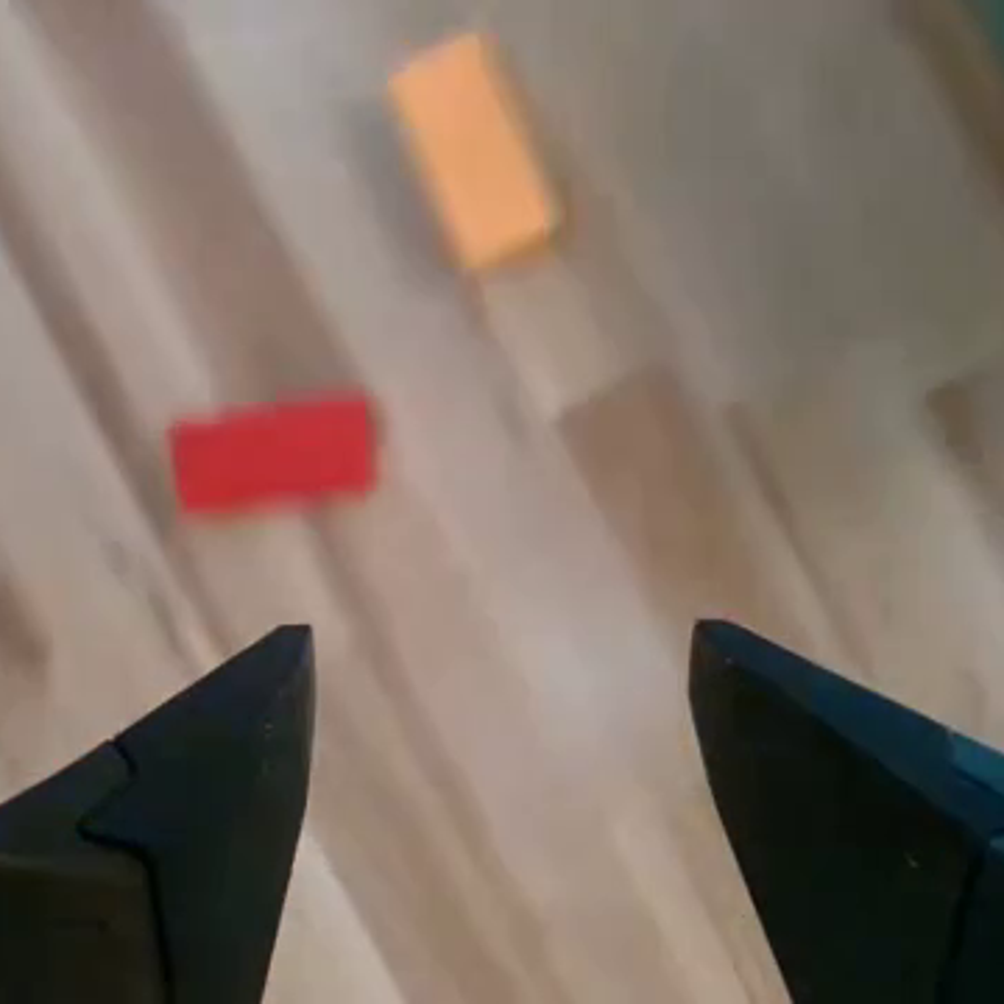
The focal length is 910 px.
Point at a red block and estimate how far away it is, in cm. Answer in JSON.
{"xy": [277, 455], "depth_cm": 28.8}
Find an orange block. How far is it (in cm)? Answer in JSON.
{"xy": [461, 124], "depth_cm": 25.4}
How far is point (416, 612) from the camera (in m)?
0.287
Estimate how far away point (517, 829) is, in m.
0.288
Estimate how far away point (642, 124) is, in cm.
26.2
